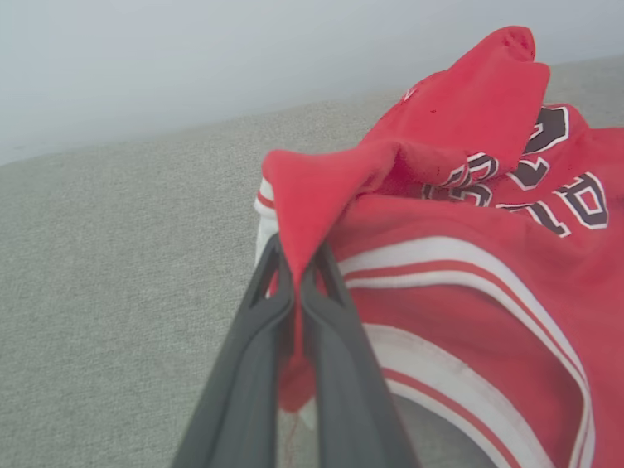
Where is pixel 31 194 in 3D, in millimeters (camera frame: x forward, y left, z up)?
(350, 248, 35)

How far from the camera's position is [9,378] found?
0.754 feet

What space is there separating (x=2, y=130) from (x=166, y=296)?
48.3 centimetres

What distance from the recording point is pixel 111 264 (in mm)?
278

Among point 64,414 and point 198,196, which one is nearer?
point 64,414

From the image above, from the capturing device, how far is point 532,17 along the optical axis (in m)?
0.561

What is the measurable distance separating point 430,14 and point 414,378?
1.739 ft

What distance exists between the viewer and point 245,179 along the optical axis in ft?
1.070

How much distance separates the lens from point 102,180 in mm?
351

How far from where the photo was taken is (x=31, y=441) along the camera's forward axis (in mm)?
207

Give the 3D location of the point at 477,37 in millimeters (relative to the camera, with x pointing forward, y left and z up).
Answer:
(570, -241, 286)

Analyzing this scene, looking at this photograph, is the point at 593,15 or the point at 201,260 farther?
the point at 593,15

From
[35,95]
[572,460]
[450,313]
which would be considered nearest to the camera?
[450,313]

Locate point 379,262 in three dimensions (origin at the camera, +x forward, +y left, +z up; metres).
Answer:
(0.132, -0.022, -0.009)

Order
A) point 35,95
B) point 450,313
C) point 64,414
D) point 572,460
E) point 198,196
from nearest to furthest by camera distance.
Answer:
point 450,313, point 572,460, point 64,414, point 198,196, point 35,95

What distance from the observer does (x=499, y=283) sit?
0.474 feet

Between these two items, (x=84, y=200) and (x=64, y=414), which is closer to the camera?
(x=64, y=414)

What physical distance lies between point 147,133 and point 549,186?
0.529 m

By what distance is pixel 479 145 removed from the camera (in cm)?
25.2

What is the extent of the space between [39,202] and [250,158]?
18.3 centimetres

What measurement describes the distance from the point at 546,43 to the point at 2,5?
729 mm

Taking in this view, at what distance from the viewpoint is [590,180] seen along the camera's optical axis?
0.225 metres

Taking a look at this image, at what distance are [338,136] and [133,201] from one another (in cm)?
17.9
